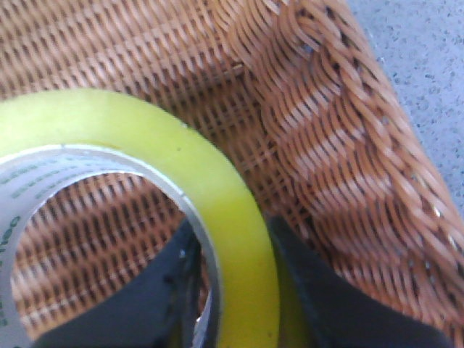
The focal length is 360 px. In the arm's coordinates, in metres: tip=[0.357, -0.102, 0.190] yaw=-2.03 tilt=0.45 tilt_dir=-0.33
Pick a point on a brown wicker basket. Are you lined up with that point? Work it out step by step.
Brown wicker basket: pixel (279, 80)
Where the gripper would land: (231, 261)
Offset right in the picture ≈ 0.019 m
Offset up in the picture ≈ 0.075 m
Picture right, in the arm's axes = (cos(yaw), sin(yaw)) = (cos(-2.03), sin(-2.03)) = (-0.443, -0.896)
Picture up, in the arm's axes = (-sin(yaw), cos(yaw)) = (0.896, -0.443)
Move = offset right × picture right + offset up × picture up = 0.019 × (-0.443, -0.896) + 0.075 × (0.896, -0.443) = (0.059, -0.050) m
Goal = tip + move = (0.357, -0.102) + (0.059, -0.050) = (0.416, -0.152) m
Length of the move = √(0.059² + (-0.050)²) = 0.077 m
Lined up (within 0.02 m)? 0.077 ≥ 0.02, so no
